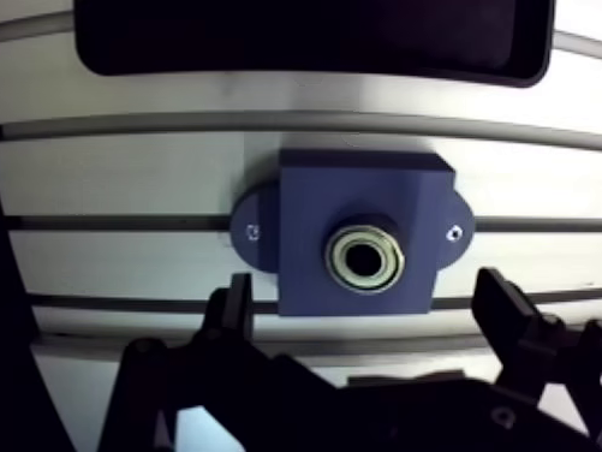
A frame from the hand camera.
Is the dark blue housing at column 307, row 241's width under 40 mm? No
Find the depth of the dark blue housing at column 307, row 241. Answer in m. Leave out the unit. 0.200
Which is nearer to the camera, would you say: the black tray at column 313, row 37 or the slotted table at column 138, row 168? black tray
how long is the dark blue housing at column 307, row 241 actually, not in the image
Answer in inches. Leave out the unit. 4.7
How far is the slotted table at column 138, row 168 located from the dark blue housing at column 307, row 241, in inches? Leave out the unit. 3.3
